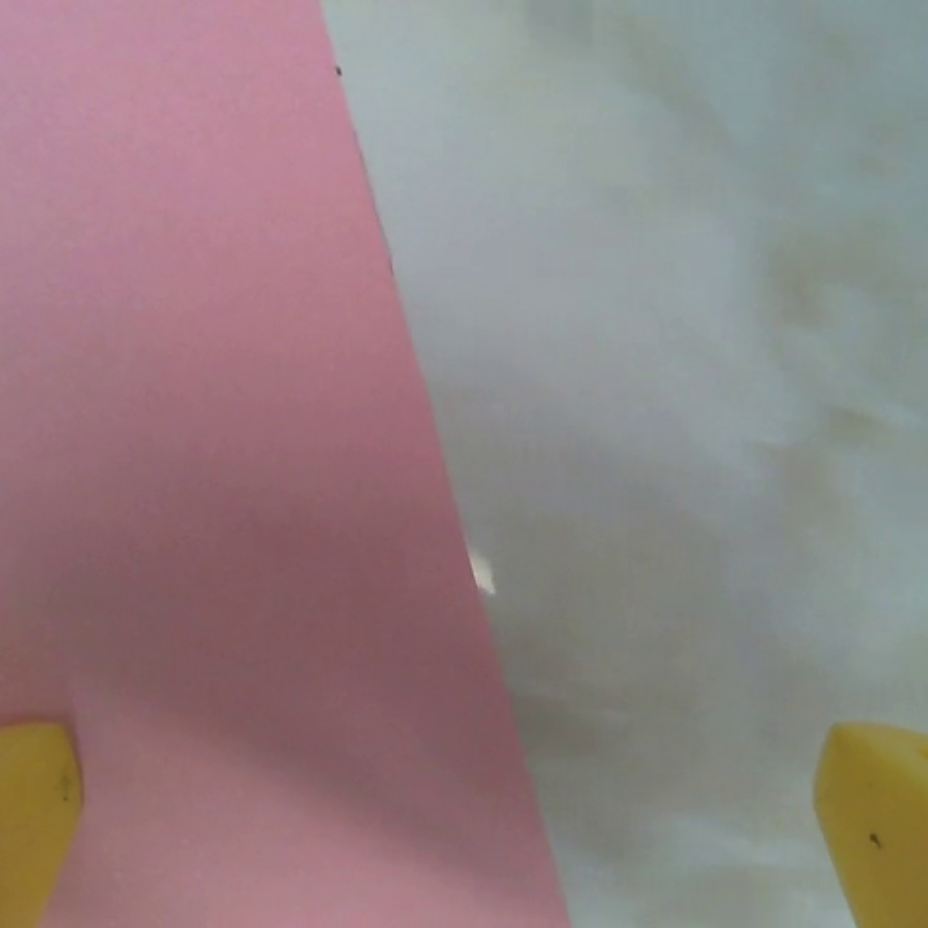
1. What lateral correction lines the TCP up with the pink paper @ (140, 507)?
Left 3.5 centimeters.
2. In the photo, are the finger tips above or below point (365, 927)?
Above.
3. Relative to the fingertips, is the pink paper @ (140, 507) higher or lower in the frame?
Higher.
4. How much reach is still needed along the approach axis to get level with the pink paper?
0.8 centimeters.
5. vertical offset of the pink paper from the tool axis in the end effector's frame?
Up 3.1 centimeters.
